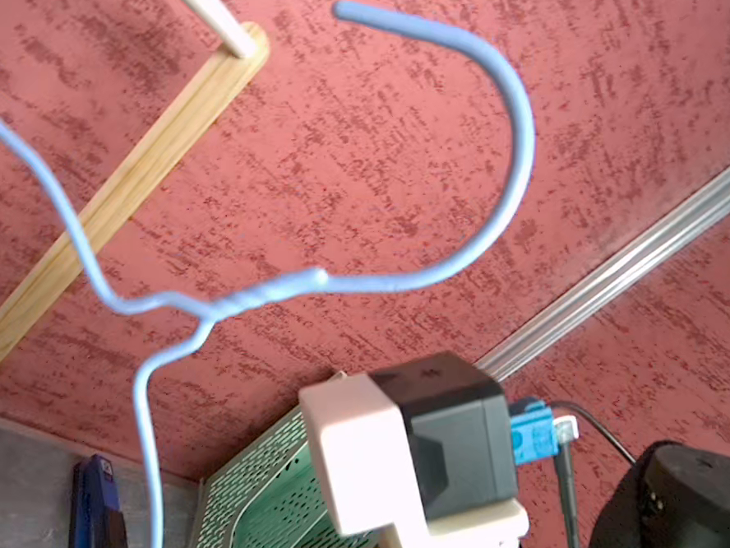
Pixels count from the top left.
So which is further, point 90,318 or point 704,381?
point 704,381
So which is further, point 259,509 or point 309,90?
point 259,509
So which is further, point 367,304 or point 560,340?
point 560,340
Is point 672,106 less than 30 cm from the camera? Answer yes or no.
no
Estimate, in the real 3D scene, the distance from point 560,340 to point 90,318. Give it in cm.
70.3 cm
